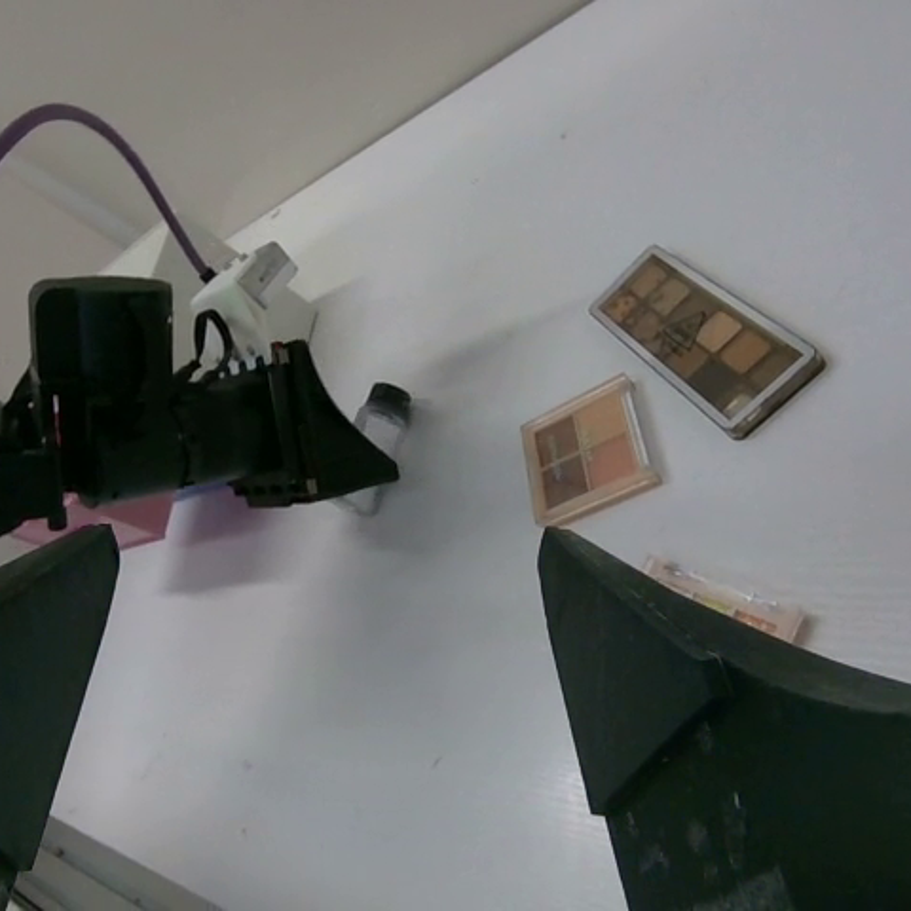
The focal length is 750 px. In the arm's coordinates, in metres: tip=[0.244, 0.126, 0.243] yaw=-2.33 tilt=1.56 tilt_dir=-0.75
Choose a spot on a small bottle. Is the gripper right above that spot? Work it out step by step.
Small bottle: pixel (384, 418)
Where the gripper would land: (792, 776)
Offset right in the image: about -0.169 m
Offset up in the image: about 0.263 m
Image right, in the arm's axes = (cos(yaw), sin(yaw)) = (cos(-2.33), sin(-2.33)) = (-0.688, -0.725)
Image up, in the arm's axes = (-sin(yaw), cos(yaw)) = (0.725, -0.688)
Move = offset right * image right + offset up * image up = -0.169 * (-0.688, -0.725) + 0.263 * (0.725, -0.688) = (0.307, -0.058) m
Goal = tip + move = (0.244, 0.126) + (0.307, -0.058) = (0.551, 0.068) m
Length of the move = sqrt(0.307^2 + (-0.058)^2) = 0.312 m
Lined up (within 0.02 m)? 0.312 >= 0.02, so no
